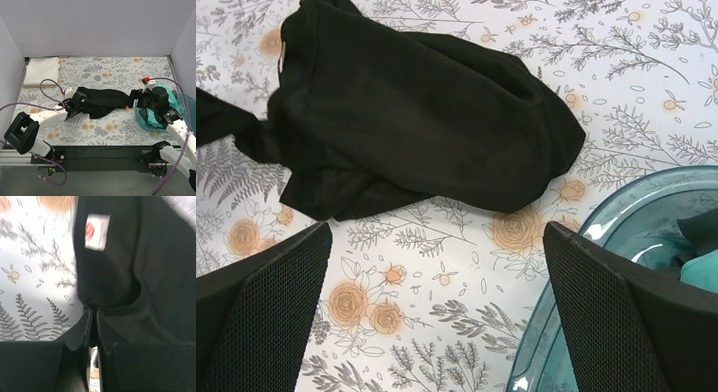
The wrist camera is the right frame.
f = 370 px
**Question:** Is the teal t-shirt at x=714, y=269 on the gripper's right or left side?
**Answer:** right

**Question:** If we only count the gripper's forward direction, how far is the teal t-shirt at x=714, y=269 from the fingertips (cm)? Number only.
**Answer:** 0.6

